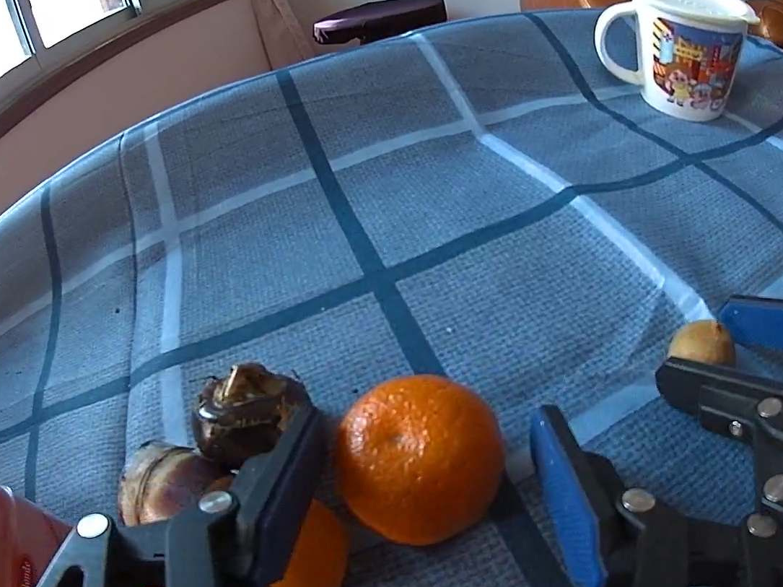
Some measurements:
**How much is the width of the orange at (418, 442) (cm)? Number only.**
4.3

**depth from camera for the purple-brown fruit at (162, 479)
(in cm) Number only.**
10.5

